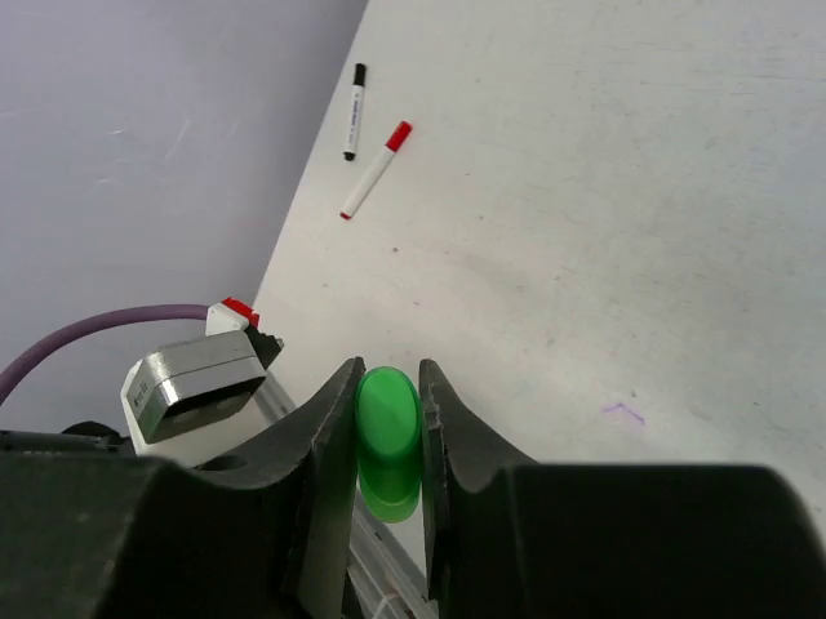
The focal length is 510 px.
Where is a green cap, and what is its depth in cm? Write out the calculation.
Location: (389, 432)
Opposite edges: (388, 366), (388, 522)
Span in the image = 522 - 366 = 156 px
Real span: about 4.0 cm
Depth = focal length * real span / span in the image = 510 * 4.0 / 156 = 13.1 cm
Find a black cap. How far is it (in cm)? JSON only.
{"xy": [359, 72], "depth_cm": 60.1}
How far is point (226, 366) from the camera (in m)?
0.196
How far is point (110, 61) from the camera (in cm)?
55.7
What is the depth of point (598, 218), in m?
0.334
